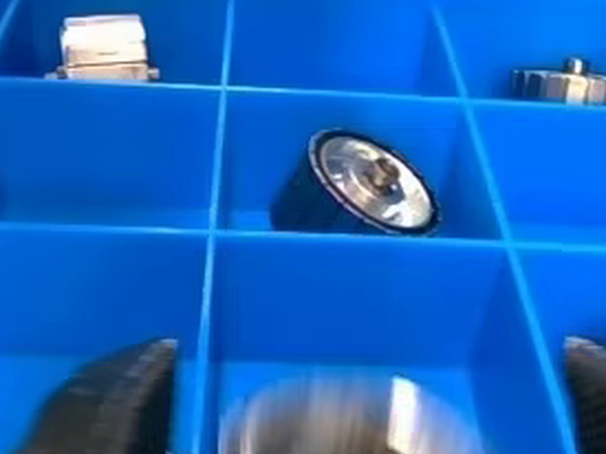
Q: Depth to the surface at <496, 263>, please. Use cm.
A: 15.5 cm
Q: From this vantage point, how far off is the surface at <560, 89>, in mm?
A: 213 mm
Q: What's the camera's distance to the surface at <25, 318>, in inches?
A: 6.2 in
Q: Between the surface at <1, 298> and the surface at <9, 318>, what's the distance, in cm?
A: 0.5 cm
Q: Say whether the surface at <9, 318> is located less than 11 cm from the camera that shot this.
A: No
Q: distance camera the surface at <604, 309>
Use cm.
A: 16.2 cm
